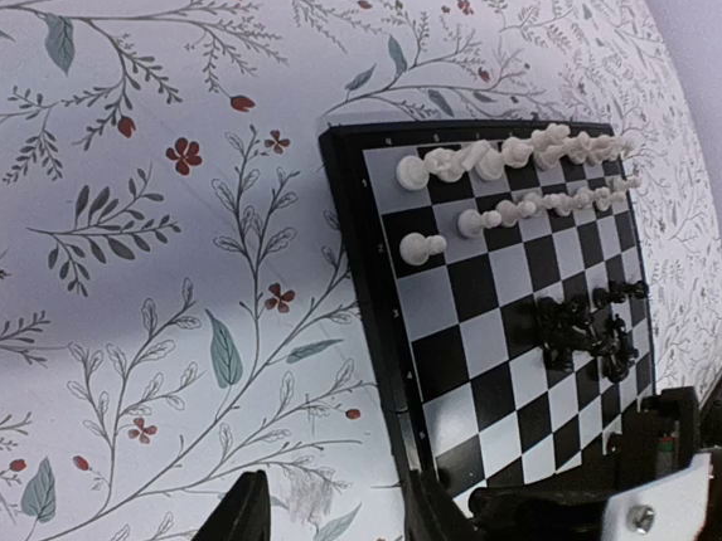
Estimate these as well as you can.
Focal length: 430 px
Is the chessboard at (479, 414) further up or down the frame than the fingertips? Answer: Up
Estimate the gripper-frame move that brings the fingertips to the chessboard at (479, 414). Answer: Right: 3.1 inches, down: 3.1 inches and forward: 4.1 inches
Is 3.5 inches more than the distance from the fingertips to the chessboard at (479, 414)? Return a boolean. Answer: False
